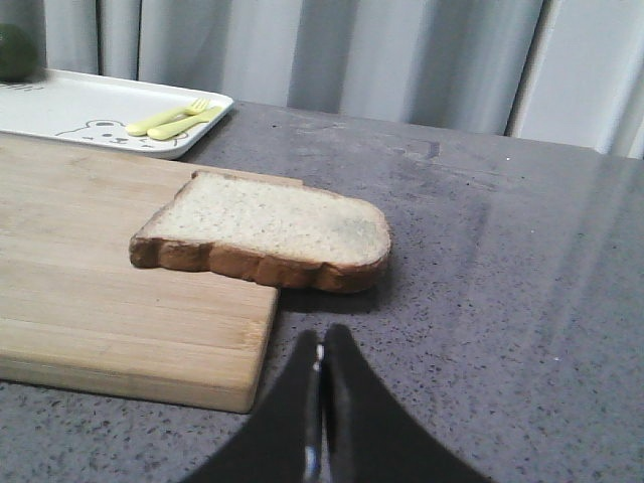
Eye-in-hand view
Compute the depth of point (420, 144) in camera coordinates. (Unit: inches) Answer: 24.7
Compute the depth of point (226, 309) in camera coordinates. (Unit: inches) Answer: 9.3
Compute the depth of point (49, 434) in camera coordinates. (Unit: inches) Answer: 7.2
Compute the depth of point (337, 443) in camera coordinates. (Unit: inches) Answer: 2.8
